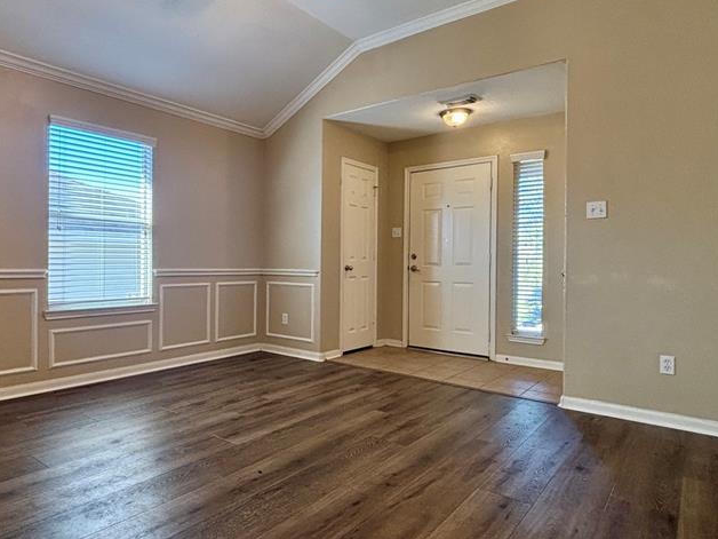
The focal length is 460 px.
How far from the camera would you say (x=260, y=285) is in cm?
526

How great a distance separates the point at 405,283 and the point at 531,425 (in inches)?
112

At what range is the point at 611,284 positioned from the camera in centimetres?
340

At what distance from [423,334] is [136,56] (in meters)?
4.16

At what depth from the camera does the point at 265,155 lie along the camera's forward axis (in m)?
5.30

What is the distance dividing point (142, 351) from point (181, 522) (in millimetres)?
2684

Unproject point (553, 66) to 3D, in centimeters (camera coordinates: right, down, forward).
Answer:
(137, -148, 363)

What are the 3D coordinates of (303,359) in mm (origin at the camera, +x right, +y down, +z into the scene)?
(-628, 945, 4842)

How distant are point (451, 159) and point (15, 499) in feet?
16.3

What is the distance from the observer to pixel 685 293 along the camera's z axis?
3.21 metres

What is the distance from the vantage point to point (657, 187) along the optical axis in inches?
128

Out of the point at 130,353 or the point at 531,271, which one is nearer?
the point at 130,353

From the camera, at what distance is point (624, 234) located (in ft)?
11.0

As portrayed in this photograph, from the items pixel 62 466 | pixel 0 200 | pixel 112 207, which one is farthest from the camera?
pixel 112 207

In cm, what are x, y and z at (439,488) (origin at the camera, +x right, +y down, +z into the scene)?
(34, 99, 219)

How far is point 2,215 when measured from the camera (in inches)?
121

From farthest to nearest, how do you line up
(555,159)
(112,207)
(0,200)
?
(555,159) → (112,207) → (0,200)

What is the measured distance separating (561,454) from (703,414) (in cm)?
110

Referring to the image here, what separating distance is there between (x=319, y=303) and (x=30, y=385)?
106 inches

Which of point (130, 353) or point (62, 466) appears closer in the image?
point (62, 466)

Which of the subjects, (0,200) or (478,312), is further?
(478,312)

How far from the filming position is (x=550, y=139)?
4942 mm

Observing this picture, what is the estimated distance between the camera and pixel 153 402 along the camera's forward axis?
3172 millimetres
